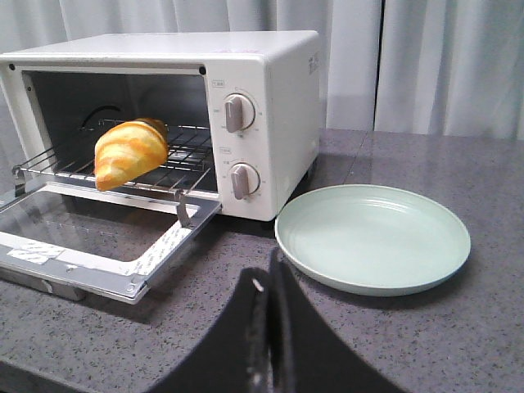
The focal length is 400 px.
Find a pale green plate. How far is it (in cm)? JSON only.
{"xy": [364, 239], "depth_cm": 44.8}
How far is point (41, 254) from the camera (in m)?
0.40
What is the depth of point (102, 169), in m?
0.43
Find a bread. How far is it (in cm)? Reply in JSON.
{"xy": [132, 149], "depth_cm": 44.3}
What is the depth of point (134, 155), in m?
0.44
